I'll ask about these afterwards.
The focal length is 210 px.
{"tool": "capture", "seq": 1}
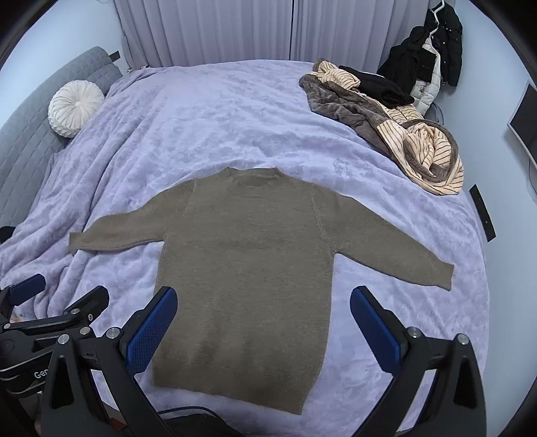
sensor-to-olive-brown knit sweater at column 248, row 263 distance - 42.5 cm
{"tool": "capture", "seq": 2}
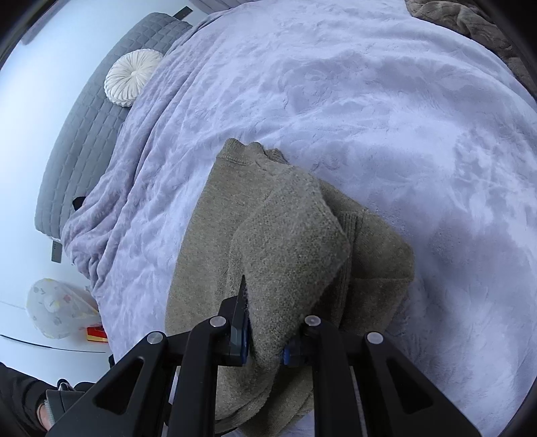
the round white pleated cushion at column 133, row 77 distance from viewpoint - 65.3 cm
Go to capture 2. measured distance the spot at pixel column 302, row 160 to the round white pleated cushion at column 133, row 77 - 107.3 cm
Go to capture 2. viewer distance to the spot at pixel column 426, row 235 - 11.0 cm
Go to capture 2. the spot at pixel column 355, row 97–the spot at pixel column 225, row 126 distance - 19.4 cm
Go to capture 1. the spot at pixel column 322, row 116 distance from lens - 63.7 cm
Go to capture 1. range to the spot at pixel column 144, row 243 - 46.2 cm
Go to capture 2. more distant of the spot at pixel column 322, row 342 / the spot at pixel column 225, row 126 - The spot at pixel column 225, row 126
